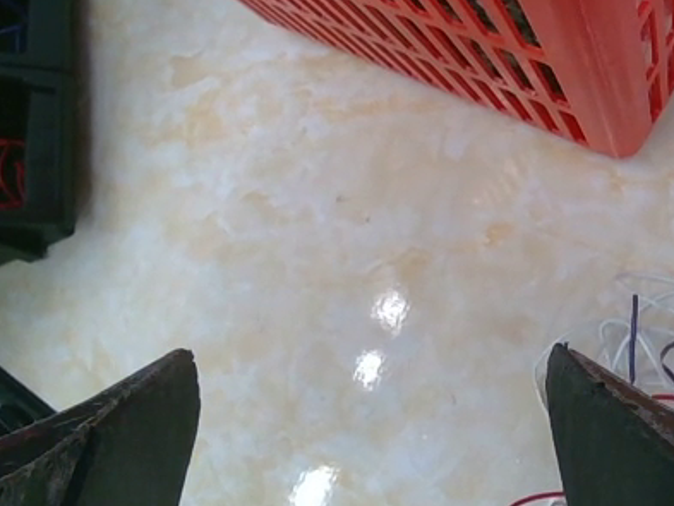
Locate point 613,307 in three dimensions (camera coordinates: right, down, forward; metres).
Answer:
(0.124, 0.025, 0.291)

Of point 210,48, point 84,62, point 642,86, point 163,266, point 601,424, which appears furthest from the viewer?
point 84,62

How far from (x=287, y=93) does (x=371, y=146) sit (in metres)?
0.076

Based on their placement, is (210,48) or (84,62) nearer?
(210,48)

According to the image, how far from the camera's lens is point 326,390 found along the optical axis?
35.3 cm

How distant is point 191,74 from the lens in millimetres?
472

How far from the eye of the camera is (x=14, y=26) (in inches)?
22.80

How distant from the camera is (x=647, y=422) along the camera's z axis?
95 millimetres

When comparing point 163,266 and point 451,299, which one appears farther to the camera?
point 163,266

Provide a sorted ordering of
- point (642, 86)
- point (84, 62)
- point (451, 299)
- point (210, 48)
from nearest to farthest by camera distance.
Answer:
point (642, 86) < point (451, 299) < point (210, 48) < point (84, 62)

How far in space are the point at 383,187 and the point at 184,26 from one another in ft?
0.716

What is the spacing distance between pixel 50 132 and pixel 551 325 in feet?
1.169

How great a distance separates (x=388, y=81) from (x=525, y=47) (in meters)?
0.179

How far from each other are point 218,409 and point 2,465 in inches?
12.07

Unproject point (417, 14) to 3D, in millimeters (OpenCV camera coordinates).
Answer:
(29, -85, 240)

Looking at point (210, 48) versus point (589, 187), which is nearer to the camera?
point (589, 187)

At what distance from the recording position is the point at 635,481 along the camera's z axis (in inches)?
3.68

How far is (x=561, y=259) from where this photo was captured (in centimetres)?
30.9

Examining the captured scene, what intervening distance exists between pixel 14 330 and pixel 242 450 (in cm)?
22.2

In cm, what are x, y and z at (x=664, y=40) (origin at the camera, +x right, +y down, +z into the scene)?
(12.0, -7.8, 23.8)

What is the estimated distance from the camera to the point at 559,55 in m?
0.203

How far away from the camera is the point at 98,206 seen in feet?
1.583

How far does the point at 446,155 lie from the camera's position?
13.98 inches
